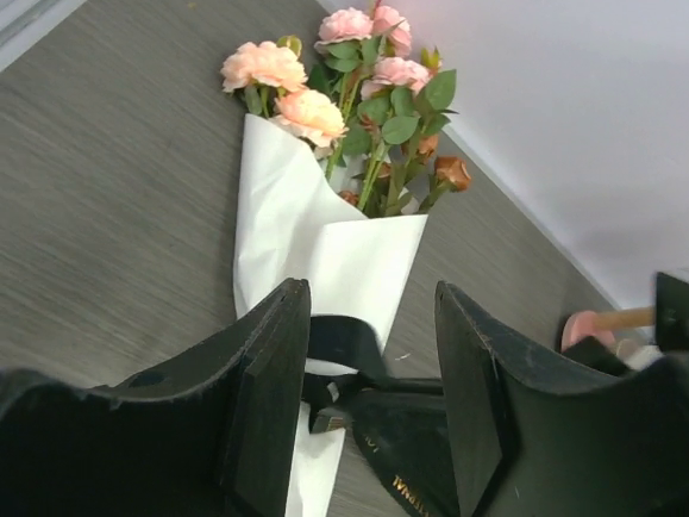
**Question:** Is the gripper's horizontal pixel coordinate smaller or larger than the white paper cone near (298,231)'s, when x is measured from the left edge of the camera image? Answer in JSON.
**Answer:** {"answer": "larger"}

**Question:** Would you disagree or agree with calling it a mistake to say the white paper cone near (298,231) is right of the gripper from the camera's view? Answer in JSON.
**Answer:** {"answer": "agree"}

